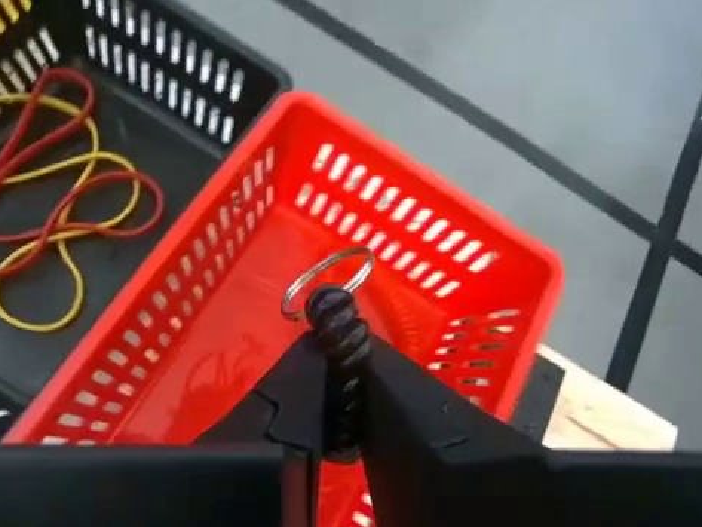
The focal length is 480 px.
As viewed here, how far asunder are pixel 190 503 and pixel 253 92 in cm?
16.5

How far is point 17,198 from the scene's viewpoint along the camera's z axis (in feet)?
0.582

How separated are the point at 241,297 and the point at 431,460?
0.461 ft

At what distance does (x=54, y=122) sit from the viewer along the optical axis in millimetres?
189

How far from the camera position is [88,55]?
197 mm

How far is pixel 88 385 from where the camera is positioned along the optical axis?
0.132m

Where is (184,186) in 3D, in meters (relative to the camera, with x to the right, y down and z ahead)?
(-0.071, -0.033, 0.200)

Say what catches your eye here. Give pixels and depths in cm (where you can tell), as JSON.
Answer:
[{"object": "dark coiled hair tie", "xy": [336, 327]}, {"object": "red basket", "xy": [423, 241], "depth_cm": 18.9}]

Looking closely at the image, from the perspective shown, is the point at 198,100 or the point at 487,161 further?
the point at 487,161

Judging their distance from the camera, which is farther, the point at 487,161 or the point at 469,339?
the point at 487,161

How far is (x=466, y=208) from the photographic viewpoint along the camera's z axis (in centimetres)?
16.7

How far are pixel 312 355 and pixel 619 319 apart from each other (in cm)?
49.4

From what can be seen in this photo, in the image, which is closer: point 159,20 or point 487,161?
point 159,20

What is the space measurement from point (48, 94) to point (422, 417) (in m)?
0.206

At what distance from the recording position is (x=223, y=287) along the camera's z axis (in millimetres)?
190

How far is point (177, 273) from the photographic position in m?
0.152

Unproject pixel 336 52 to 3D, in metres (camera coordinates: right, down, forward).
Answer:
(-0.016, -0.219, 0.503)

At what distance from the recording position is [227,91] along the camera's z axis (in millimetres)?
181
